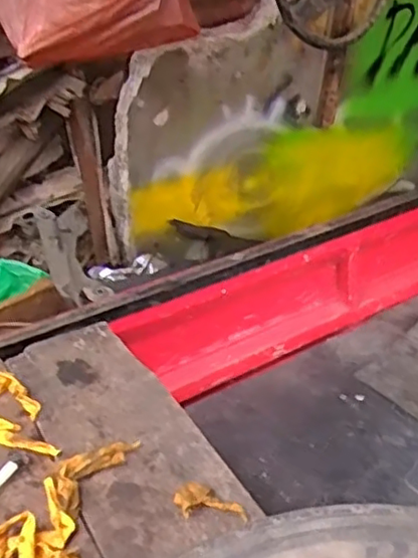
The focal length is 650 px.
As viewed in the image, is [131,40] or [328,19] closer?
[131,40]

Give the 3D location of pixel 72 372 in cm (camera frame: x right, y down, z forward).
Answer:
(-19.5, 13.6, 97.1)

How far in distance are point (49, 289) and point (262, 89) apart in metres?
0.795

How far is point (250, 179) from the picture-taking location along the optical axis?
1967 mm

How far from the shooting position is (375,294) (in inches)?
60.70

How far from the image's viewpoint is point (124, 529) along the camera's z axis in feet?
2.384

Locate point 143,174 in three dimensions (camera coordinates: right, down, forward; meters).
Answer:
(-0.172, -0.279, 1.801)

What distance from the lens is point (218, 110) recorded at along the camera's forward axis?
1782 millimetres

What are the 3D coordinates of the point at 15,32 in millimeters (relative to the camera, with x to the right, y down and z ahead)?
(-348, -448, 1261)

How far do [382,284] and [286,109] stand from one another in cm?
63.0

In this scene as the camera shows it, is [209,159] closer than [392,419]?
No

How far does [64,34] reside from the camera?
123.6 centimetres

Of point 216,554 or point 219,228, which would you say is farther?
point 219,228

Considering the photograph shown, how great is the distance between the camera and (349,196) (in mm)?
2158

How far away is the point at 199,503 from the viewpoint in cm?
73.4

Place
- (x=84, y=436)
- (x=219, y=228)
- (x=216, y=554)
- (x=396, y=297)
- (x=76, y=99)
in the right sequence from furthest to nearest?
(x=219, y=228), (x=76, y=99), (x=396, y=297), (x=84, y=436), (x=216, y=554)

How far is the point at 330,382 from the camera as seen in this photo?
138.2 centimetres

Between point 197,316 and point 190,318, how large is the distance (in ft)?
0.059

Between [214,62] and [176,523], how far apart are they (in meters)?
1.283

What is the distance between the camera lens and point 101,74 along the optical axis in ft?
5.873

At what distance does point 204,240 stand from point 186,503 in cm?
132.8

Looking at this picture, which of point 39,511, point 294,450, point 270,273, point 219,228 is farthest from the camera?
point 219,228

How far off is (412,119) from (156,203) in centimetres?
89.5
